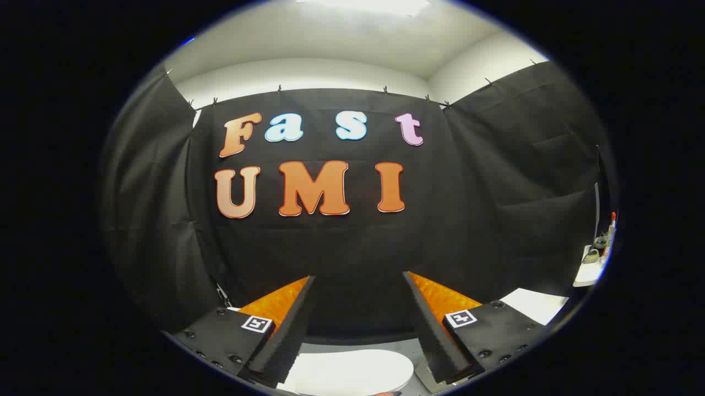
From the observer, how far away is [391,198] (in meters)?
1.024

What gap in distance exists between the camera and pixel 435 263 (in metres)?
1.010

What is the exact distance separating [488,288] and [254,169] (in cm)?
176.2

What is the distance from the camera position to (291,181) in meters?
0.931

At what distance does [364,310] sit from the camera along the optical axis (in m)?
0.935

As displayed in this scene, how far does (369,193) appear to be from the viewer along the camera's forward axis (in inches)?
39.63

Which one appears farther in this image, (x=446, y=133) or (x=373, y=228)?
(x=446, y=133)

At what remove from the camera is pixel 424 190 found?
3.608 feet

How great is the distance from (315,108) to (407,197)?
95.6 centimetres

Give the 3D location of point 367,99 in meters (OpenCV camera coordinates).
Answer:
(0.077, -0.989, 1.225)

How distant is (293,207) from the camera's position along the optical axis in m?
0.910

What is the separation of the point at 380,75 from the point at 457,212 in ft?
9.199

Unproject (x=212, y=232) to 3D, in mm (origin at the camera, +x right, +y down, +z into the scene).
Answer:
(-948, 203, 888)

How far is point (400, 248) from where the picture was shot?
992 mm

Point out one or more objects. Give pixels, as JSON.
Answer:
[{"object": "small shelf", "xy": [588, 274]}, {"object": "white toilet lid", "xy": [352, 371]}, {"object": "red-capped bottle", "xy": [611, 228]}]

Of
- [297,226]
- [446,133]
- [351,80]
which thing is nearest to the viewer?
[297,226]

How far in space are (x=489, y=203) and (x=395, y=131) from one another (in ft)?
2.887

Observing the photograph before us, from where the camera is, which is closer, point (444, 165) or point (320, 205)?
point (320, 205)
